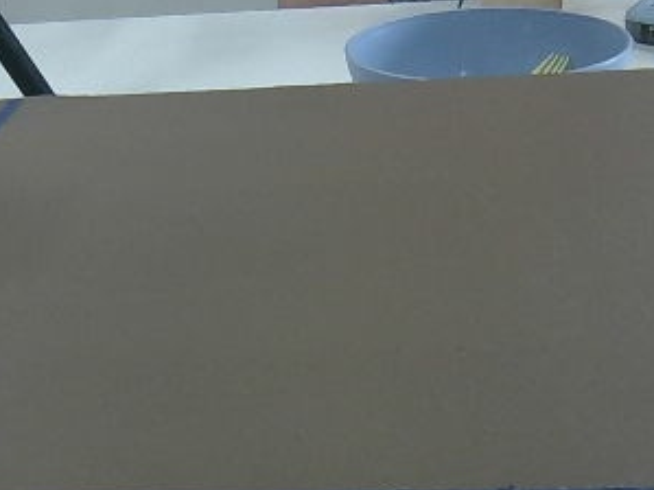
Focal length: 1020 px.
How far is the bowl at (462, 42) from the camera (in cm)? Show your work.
True size ~ 19.7 cm
Opposite edges: (346, 48), (628, 36)
Size in the image = sqrt((628 - 346)**2 + (48 - 36)**2) = 282 px
Depth = focal length * true size / size in the image = 1020 * 19.7 / 282 = 71.3 cm
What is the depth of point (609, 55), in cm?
71.9
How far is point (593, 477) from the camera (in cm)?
28.9
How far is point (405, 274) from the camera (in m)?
0.404
